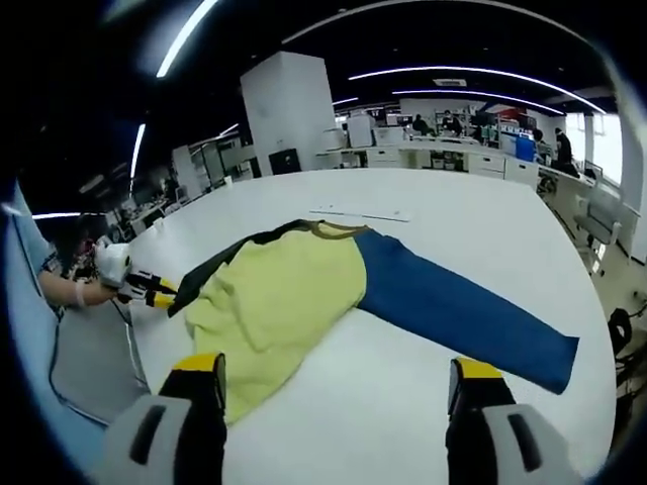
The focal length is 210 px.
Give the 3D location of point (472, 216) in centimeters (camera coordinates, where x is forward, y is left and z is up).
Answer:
(43.2, -33.6, 10.2)

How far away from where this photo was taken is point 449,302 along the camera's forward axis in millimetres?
241

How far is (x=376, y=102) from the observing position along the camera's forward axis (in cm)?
491.8

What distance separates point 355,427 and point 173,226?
47.38 inches

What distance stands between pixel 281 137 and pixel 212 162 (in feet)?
12.448

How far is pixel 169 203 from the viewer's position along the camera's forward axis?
3.743 metres

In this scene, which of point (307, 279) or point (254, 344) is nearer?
point (254, 344)

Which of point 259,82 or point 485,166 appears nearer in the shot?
point 485,166

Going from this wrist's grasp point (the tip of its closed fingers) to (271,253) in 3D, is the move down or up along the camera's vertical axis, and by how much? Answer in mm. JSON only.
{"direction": "up", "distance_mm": 66}

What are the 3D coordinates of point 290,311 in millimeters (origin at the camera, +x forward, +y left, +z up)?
(271, 57, -70)

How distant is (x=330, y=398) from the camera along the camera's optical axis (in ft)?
0.571

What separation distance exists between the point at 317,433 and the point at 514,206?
70.3 cm

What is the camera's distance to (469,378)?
72 millimetres

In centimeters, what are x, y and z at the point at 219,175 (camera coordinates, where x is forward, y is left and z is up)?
(521.0, 331.7, 242.4)

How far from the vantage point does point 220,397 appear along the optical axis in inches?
2.75

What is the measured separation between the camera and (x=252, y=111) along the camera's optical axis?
2553mm

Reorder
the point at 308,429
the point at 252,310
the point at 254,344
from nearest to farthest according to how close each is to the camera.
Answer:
the point at 308,429
the point at 254,344
the point at 252,310

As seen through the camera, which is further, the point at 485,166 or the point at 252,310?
the point at 485,166

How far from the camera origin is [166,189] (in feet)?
12.534

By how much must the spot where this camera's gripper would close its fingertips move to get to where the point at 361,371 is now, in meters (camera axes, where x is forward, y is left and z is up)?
(0.067, -0.017, -0.060)

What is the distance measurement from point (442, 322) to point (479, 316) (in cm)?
5.3

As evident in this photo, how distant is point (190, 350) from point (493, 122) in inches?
245.58

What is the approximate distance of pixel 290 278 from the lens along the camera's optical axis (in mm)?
339

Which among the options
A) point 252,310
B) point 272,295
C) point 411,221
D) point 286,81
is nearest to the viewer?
point 252,310

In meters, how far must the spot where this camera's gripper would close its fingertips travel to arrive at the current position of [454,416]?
0.079

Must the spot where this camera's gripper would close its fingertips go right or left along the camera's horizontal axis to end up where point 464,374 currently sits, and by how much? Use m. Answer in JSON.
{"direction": "right", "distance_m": 0.050}

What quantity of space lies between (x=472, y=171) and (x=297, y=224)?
6.660 ft
